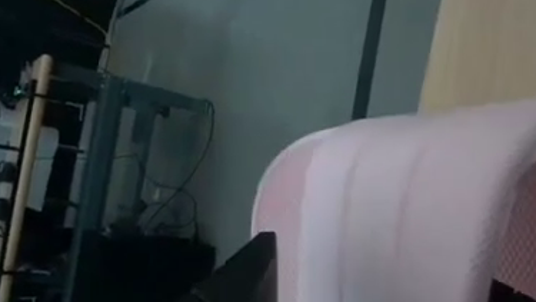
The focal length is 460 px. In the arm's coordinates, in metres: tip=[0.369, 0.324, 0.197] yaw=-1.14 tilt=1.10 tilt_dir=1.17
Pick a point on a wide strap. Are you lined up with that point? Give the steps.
Wide strap: at (409, 245)
Spot straight below the gripper: (338, 258)
Offset right in the image ≈ 0.029 m
Offset up in the image ≈ -0.004 m
Image right, in the arm's axes = (cos(yaw), sin(yaw)) = (cos(-1.14), sin(-1.14)) = (0.418, -0.909)
Image up, in the arm's axes = (-sin(yaw), cos(yaw)) = (0.909, 0.418)
Move = offset right × image right + offset up × image up = 0.029 × (0.418, -0.909) + (-0.004) × (0.909, 0.418) = (0.008, -0.028) m
Goal = tip + move = (0.369, 0.324) + (0.008, -0.028) = (0.377, 0.296) m
Distance to move = √(0.008² + (-0.028)²) = 0.029 m
Lined up (within 0.02 m)? 0.029 ≥ 0.02, so no
